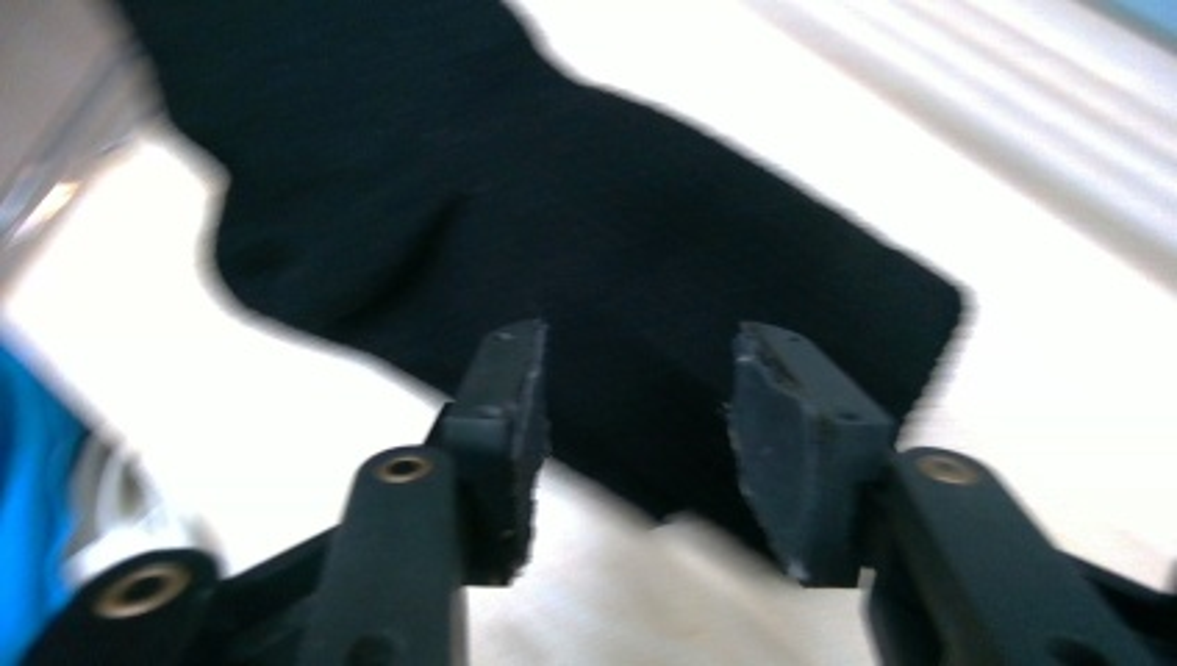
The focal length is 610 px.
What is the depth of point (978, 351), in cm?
13.4
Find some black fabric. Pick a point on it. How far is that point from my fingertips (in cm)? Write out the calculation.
Where the fingertips would meet: at (635, 367), depth: about 11.2 cm
Black fabric: at (464, 198), depth: about 15.0 cm
Ahead = object depth - fingertip depth = 15.0 - 11.2 = 3.8 cm
Right of the fingertips: about -3.9 cm
Down from the fingertips: about -4.0 cm
Total distance = sqrt(ahead^2 + right^2 + down^2) = sqrt(3.8^2 + (-3.9)^2 + (-4.0)^2) = 6.8 cm
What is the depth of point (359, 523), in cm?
6.0
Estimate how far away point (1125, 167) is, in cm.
13.4
